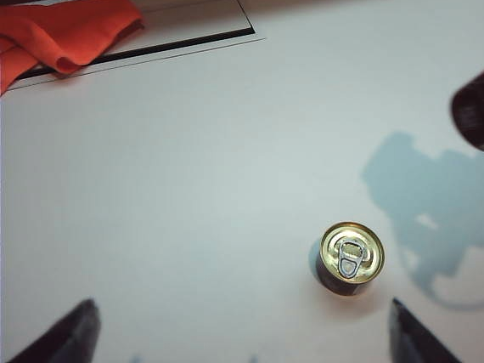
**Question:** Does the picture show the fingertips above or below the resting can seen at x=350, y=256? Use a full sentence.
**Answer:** In the picture, the fingertips are below the resting can seen at x=350, y=256.

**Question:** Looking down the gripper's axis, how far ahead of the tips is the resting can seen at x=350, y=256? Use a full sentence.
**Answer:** The resting can seen at x=350, y=256 lies ahead of the gripper tips, along the gripper axis, by 18 cm.

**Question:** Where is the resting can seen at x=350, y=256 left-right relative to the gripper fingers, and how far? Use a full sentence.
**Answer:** The left/right displacement of the resting can seen at x=350, y=256 relative to the tool tip is 7 cm right.

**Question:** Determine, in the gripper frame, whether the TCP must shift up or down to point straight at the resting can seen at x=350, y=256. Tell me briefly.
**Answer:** You'd move down.

